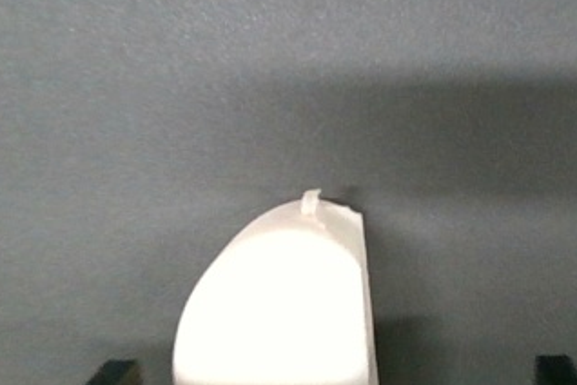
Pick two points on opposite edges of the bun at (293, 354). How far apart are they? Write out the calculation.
Physical size ≈ 4.2 cm
Endpoints: (173, 367), (375, 346)
Apparent size = √((375 - 173)² + (367 - 346)²) = 203 px
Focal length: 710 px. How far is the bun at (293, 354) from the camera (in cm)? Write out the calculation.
Depth = focal length · physical size / apparent size = 710 · 4.2 / 203 = 14.7 cm
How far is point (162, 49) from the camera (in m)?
0.170
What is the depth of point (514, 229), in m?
0.177
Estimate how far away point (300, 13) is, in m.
0.169
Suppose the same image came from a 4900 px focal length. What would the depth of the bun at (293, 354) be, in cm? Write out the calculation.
Depth = focal length · physical size / apparent size = 4900 · 4.2 / 203 = 101.4 cm
